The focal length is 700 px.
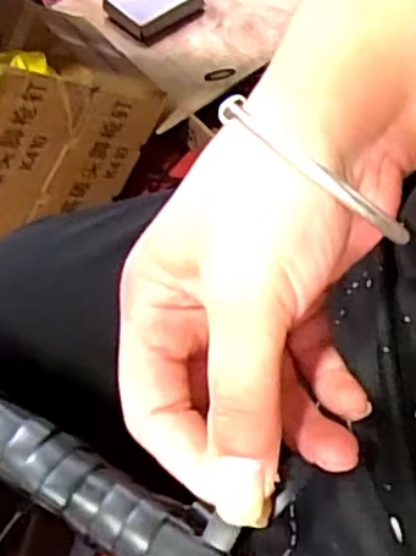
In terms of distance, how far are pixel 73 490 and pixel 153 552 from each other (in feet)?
0.098

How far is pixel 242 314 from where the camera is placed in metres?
0.183

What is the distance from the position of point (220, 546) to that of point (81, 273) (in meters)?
0.257

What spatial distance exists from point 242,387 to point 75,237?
0.896 feet

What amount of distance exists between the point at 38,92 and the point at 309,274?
0.706m

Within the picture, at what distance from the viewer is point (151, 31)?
1119 mm

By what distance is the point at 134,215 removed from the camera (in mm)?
436

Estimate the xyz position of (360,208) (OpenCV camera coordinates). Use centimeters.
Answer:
(4.1, -1.9, 18.3)

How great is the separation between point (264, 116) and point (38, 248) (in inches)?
10.91

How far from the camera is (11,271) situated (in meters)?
0.441

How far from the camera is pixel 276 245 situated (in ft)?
0.589

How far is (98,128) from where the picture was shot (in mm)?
915

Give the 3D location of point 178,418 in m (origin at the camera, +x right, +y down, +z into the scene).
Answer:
(-0.008, 0.040, 0.216)

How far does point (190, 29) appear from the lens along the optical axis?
111.2cm

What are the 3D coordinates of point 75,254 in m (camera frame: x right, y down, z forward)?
(-0.078, -0.016, 0.436)

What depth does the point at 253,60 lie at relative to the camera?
3.392 ft

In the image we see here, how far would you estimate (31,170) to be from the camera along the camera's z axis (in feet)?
2.948
